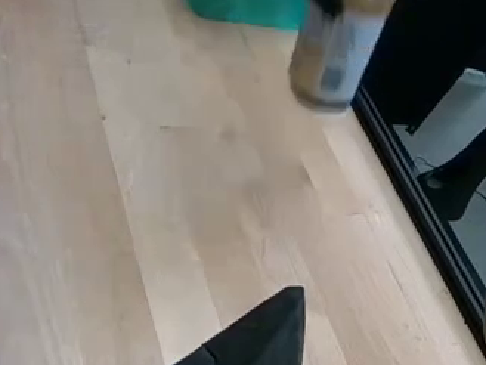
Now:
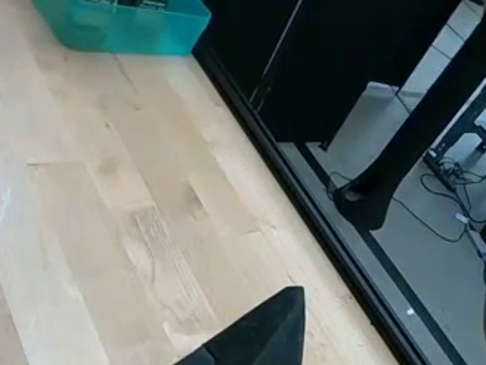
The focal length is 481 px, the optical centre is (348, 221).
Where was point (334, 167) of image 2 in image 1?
[419, 153]
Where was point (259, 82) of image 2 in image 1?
hidden
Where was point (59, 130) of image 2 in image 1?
[187, 96]
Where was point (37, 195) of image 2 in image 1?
[166, 157]
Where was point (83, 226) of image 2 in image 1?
[204, 191]
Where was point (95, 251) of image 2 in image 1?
[213, 217]
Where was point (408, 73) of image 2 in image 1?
out of view
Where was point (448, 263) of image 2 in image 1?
out of view
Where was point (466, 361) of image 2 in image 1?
out of view
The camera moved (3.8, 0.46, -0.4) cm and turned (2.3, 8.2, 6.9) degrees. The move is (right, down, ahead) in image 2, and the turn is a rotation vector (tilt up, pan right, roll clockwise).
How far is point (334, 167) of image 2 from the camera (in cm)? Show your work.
In image 1: (419, 153)
Lens distortion: small
Corrected for the turn = (419, 153) rotated by (-2.3, -8.2, -6.9) degrees = (342, 169)
Parallax in x = 342 - 334 = 8 px, too small to triangulate
Estimated depth ~ 221.3 cm
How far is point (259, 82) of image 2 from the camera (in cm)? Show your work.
In image 1: hidden, so can't triangulate
Estimated depth ~ 172.4 cm
